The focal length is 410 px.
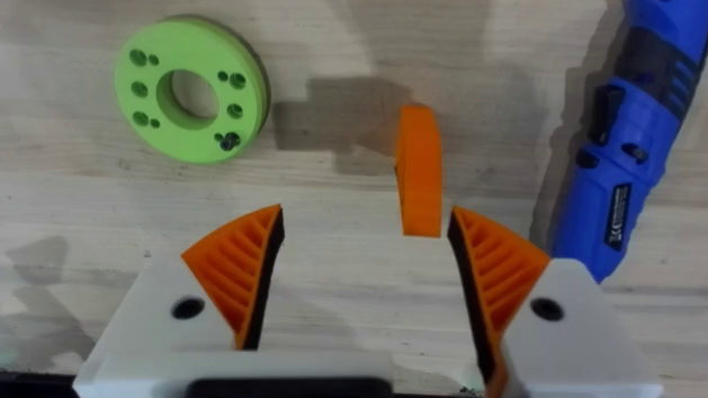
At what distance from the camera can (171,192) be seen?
310 millimetres

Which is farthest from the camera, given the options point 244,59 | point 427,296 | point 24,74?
point 427,296

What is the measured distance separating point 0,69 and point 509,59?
0.322 m

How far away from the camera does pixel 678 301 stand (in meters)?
0.354

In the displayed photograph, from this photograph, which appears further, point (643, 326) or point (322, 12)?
point (643, 326)

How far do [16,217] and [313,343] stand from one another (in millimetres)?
269

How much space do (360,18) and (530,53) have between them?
105 mm

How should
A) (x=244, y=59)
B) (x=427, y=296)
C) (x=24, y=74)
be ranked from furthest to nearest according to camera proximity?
(x=427, y=296) > (x=24, y=74) > (x=244, y=59)

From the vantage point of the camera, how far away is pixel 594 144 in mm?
250

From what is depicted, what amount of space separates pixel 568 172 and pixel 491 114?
7.5 cm

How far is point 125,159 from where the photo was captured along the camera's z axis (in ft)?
0.970

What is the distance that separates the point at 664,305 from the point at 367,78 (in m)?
0.326

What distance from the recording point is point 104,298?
373 mm

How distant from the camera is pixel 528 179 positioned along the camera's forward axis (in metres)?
0.295

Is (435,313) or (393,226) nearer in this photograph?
(393,226)

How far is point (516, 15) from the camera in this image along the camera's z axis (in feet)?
0.779

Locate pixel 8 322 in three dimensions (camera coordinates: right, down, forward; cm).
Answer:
(-32.9, 11.7, 39.4)

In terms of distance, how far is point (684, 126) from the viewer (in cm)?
27.0

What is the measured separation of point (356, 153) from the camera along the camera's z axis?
0.288 m

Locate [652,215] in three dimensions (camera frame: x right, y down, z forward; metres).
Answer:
(0.224, 0.012, 0.308)

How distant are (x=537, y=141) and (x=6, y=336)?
1.680 feet

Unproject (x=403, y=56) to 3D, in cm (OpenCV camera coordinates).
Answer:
(3.0, -8.8, 25.2)

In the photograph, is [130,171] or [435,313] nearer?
[130,171]
